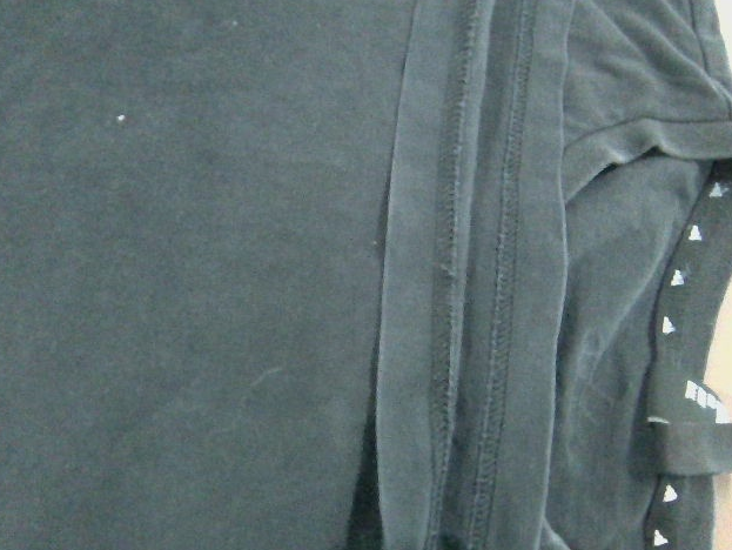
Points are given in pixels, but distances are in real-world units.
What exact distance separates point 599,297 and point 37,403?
0.180 m

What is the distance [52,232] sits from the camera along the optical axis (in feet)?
0.505

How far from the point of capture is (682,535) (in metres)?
0.191

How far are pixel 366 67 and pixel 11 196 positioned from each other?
0.381 ft

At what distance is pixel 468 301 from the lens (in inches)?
7.16

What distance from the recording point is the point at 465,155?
18.9 centimetres

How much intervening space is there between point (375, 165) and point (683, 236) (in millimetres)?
124

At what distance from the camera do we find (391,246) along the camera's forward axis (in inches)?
7.01

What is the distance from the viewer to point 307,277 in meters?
0.172

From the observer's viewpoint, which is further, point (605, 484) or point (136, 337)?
point (605, 484)

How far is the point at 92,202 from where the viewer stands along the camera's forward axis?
15.8 cm

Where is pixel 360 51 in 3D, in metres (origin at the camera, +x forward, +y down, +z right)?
(0.186, -0.077, -0.002)

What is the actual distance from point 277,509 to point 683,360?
150 millimetres

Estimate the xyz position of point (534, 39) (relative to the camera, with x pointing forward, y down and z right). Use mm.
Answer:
(196, -85, 61)

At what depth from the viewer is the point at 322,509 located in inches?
6.42

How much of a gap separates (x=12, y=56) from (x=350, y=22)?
0.345 feet

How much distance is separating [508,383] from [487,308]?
26 millimetres

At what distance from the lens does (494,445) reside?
0.570 feet

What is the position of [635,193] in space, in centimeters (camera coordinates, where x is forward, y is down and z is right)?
(19.8, -3.0, 9.8)

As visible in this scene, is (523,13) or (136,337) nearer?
(136,337)
